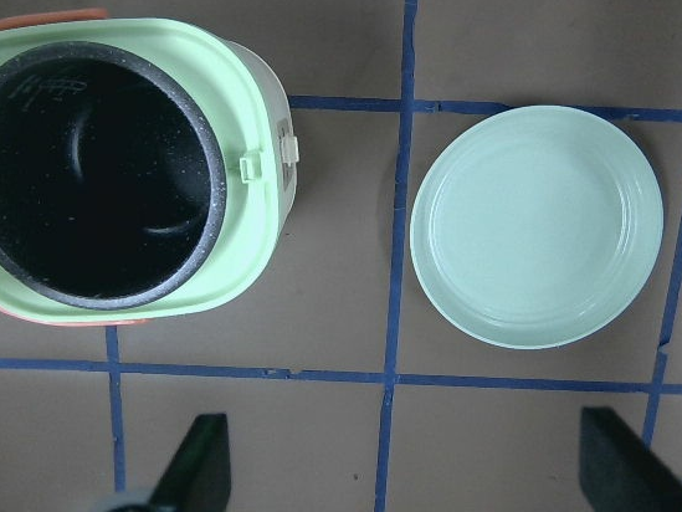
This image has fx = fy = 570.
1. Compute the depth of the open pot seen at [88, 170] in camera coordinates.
Its depth is about 40.7 centimetres.
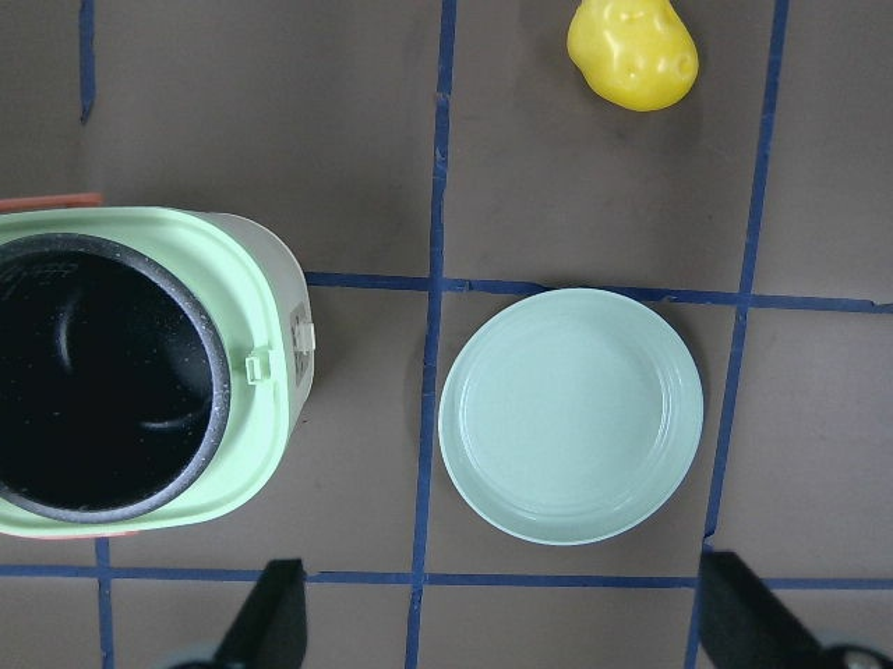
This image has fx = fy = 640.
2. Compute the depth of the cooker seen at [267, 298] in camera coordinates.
Its depth is about 31.2 centimetres.
